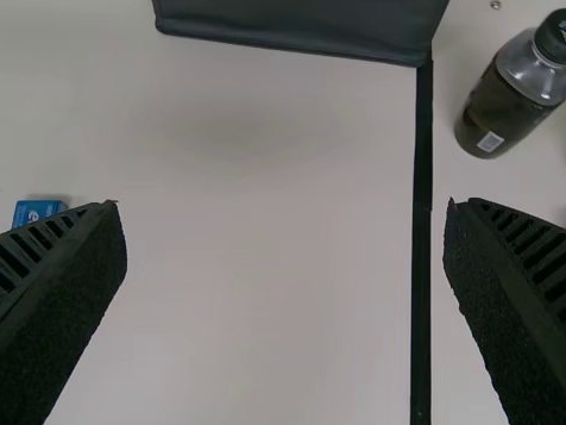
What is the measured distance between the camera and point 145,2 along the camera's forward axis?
1.732 ft

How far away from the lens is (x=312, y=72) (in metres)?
0.499

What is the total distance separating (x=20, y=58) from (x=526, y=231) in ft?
1.807

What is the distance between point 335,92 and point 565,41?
0.229 meters

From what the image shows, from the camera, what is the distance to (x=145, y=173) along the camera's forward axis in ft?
1.514

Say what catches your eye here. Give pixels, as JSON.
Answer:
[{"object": "box", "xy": [39, 210]}]

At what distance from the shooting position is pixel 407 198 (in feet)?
1.485

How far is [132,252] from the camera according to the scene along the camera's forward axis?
1.433 feet

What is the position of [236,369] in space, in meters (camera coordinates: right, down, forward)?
(-0.039, 0.131, 0.404)

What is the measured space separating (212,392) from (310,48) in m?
0.353

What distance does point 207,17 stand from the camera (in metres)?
0.487

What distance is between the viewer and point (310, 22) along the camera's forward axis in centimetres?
47.2

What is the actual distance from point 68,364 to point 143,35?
0.492 meters

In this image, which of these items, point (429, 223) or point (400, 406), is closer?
point (400, 406)

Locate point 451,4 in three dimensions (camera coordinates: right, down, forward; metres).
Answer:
(0.203, -0.251, 0.533)

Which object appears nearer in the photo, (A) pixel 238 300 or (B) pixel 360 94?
(A) pixel 238 300

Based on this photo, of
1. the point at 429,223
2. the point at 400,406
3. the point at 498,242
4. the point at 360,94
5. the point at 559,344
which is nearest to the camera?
the point at 559,344

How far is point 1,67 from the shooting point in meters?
0.500
